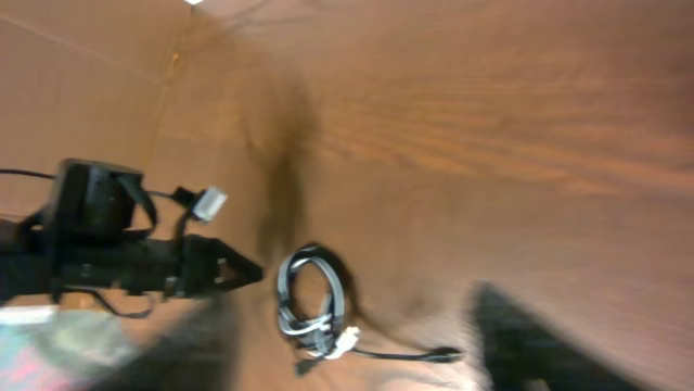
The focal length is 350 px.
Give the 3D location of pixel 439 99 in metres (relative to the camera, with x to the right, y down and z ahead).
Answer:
(0.096, -0.095, 0.352)

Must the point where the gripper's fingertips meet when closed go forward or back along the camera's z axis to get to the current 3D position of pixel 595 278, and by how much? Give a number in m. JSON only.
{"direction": "forward", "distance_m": 0.147}

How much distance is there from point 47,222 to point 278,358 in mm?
287

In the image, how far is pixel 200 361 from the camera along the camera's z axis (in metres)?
0.08

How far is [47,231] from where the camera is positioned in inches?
12.03

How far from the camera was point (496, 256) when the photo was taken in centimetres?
28.8

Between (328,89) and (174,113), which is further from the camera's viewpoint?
(174,113)

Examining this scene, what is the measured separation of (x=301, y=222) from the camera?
17.99 inches

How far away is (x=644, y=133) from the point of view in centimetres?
23.8

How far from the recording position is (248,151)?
575 mm

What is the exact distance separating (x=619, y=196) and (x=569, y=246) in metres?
0.05

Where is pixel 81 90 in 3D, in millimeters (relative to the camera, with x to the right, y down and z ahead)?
(-639, -251, 849)

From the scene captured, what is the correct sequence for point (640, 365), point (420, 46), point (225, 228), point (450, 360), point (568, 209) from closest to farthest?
point (640, 365), point (568, 209), point (450, 360), point (420, 46), point (225, 228)

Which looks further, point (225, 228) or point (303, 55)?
point (225, 228)

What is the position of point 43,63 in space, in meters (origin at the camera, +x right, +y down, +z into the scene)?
(-0.690, -0.300, 0.802)

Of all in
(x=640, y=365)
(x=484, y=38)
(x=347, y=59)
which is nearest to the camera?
(x=640, y=365)

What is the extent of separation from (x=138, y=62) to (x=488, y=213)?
3.155 ft

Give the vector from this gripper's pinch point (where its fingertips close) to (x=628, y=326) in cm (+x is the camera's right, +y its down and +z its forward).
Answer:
(18.4, 5.1, 13.1)

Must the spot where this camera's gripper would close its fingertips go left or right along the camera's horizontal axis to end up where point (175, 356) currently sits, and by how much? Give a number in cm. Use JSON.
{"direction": "left", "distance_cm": 3.3}

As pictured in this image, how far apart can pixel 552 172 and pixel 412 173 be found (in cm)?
12.6

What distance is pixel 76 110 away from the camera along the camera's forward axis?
0.85 m

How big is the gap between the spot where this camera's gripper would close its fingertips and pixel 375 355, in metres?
0.28

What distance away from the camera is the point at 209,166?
2.158 ft

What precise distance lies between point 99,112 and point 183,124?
27.9 centimetres

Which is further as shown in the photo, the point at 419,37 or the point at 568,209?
the point at 419,37

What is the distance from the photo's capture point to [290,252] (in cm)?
46.0

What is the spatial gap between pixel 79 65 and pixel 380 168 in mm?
859
